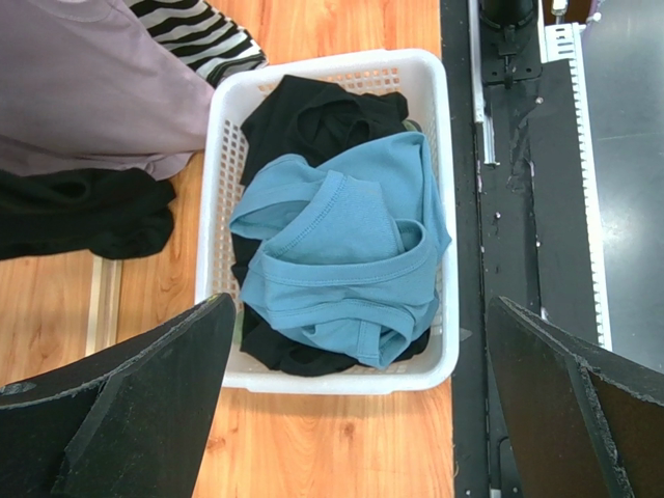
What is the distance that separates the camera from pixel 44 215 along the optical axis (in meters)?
0.48

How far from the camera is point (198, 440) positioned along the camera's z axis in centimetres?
12.0

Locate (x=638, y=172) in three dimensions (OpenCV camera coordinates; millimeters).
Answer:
(342, -85, 473)

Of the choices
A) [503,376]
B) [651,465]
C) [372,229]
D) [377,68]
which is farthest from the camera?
[377,68]

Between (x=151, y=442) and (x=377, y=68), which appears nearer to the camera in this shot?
(x=151, y=442)

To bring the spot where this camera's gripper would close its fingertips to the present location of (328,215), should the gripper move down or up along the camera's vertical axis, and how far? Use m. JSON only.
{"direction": "up", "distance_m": 0.048}

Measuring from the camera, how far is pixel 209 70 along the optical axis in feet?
2.02

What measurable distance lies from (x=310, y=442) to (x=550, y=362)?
0.47 metres

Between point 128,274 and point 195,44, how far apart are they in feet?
1.04

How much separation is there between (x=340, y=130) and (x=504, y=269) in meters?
0.24

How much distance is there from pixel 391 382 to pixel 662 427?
35.5cm

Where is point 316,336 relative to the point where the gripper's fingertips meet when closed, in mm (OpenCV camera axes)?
(-22, 58, 251)

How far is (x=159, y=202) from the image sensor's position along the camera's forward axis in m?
0.59

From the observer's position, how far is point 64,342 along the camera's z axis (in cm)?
63.7

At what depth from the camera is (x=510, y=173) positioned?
20.22 inches

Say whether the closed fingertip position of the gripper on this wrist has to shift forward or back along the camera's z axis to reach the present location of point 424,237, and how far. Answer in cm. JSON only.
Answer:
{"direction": "forward", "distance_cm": 23.0}

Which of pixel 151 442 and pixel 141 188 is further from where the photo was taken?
pixel 141 188

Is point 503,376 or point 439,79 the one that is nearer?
point 503,376

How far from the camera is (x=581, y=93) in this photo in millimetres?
508

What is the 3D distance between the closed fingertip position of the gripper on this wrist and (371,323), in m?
0.26

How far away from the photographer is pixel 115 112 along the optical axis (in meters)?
0.50

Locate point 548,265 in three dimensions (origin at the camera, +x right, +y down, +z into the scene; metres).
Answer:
(0.240, 0.018, 0.479)

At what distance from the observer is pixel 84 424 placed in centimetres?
7.2

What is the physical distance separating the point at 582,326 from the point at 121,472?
0.48 m

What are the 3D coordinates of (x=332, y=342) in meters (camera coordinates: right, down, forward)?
(0.001, 0.085, 0.407)

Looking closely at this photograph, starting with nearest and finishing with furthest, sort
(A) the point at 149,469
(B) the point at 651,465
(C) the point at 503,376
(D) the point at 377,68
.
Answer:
(B) the point at 651,465 → (A) the point at 149,469 → (C) the point at 503,376 → (D) the point at 377,68

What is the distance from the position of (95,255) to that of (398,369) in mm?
471
